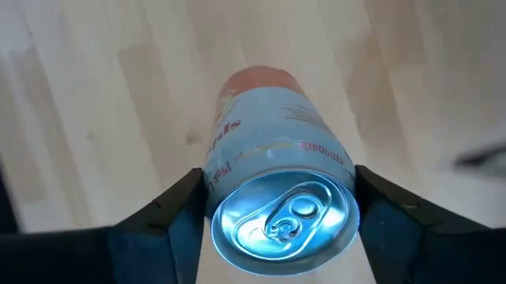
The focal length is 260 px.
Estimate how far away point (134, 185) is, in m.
0.302
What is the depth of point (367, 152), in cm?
28.2
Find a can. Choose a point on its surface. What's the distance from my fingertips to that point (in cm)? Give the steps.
Where the fingertips would meet: pixel (278, 186), depth ≈ 10.9 cm
Can: pixel (281, 210), depth ≈ 9.4 cm
Forward = object depth - fingertip depth = 9.4 - 10.9 = -1.5 cm
Right of the fingertips ≈ 0.0 cm
Down from the fingertips ≈ 0.6 cm
Straight-line distance = √(forward² + right² + down²) = √((-1.5)² + 0.0² + 0.6²) = 1.6 cm
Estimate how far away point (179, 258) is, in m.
0.070
